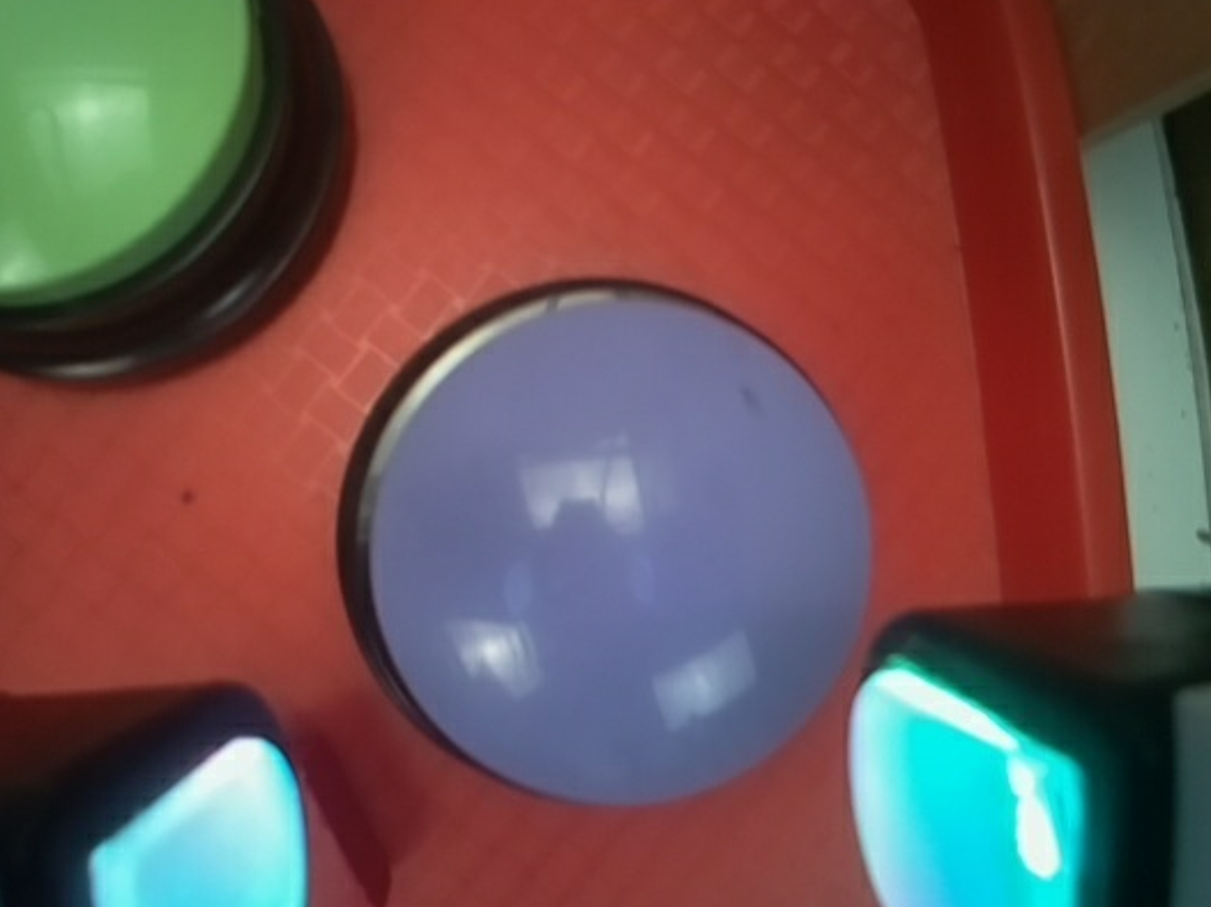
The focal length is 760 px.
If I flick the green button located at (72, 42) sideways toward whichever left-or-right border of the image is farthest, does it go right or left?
right

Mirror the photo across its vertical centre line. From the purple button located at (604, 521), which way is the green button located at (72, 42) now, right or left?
right

